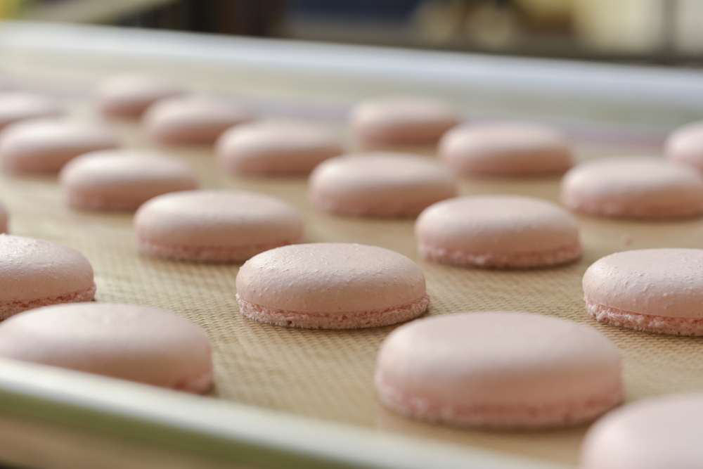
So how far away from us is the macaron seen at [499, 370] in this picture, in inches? About 9.5 in.
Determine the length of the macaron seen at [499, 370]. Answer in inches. About 1.7 in.
